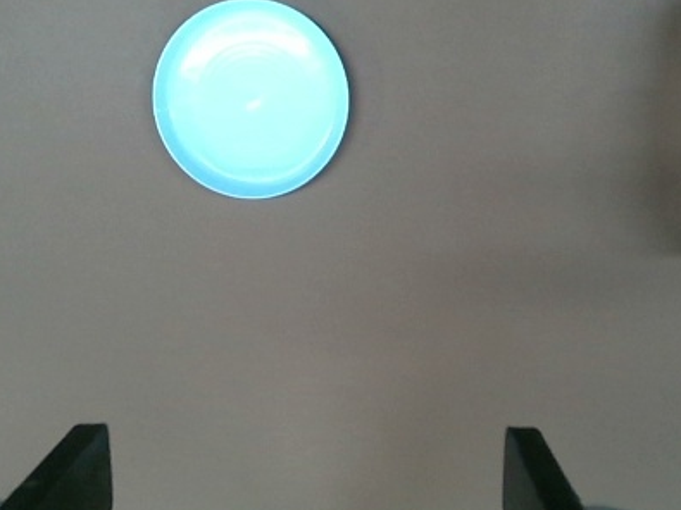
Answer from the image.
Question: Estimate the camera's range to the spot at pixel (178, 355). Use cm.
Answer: 71

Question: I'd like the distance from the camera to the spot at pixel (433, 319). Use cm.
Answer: 68

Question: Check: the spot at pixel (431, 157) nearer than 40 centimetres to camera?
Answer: No.

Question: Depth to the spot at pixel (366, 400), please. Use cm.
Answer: 70

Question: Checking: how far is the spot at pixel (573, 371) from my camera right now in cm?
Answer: 68

